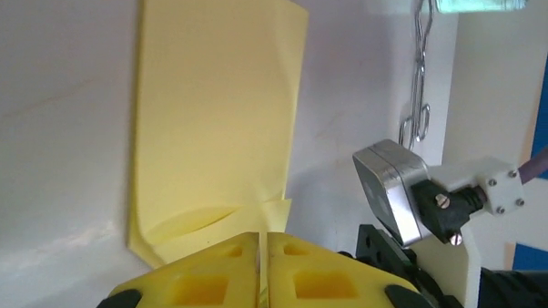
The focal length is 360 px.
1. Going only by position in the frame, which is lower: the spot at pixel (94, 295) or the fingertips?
the spot at pixel (94, 295)
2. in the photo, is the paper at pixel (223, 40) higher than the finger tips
yes
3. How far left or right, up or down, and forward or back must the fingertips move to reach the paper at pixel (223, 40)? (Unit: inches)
0.6 inches left, 1.4 inches up, 3.1 inches forward
